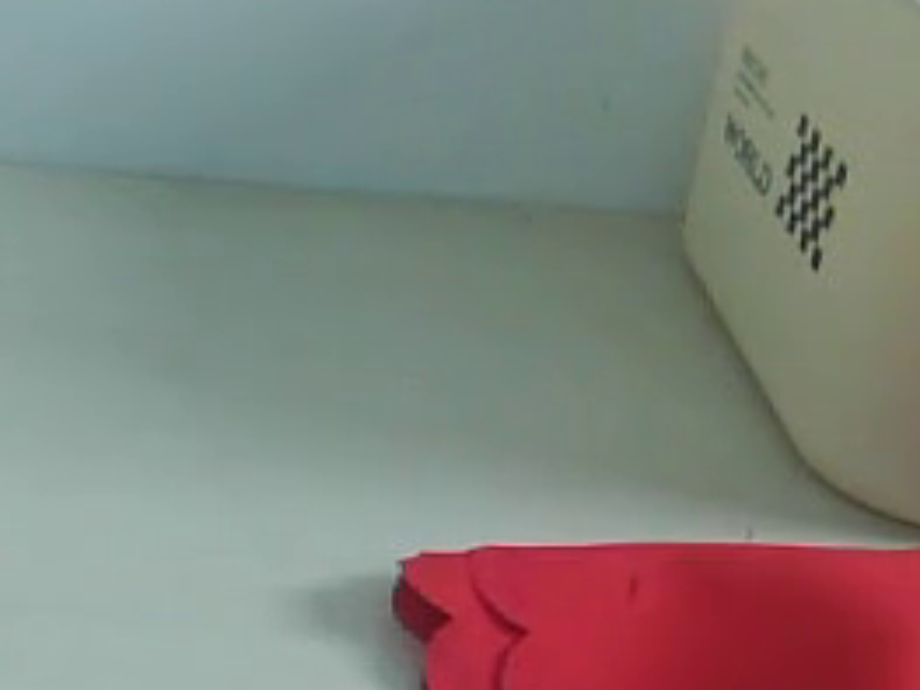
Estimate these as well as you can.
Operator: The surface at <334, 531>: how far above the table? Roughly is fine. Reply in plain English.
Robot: Its height is 0cm.
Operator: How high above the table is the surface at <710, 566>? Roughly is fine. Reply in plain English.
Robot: It's 2cm up.
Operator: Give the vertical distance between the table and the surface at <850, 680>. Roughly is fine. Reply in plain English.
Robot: Its height is 2cm.
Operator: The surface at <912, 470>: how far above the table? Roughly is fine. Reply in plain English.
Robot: Its height is 2cm.
